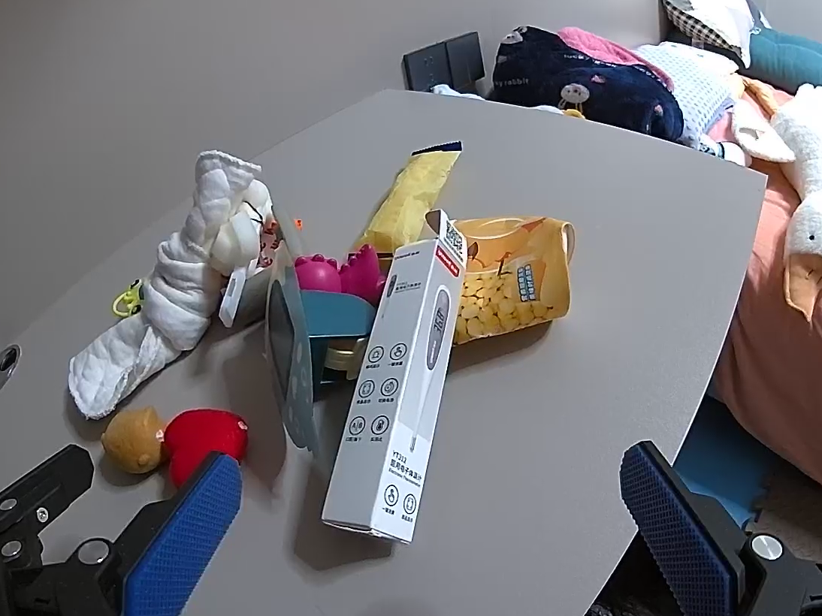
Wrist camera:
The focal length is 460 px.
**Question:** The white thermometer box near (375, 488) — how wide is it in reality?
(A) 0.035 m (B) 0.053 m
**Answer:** A

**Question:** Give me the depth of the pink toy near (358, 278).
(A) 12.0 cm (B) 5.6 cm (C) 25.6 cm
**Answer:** C

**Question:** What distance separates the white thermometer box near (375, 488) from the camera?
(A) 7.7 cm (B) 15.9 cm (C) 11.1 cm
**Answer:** B

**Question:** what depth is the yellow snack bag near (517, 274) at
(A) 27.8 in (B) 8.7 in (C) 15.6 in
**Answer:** B

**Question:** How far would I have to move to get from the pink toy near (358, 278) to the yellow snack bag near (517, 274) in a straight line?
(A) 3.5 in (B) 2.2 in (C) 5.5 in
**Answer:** A

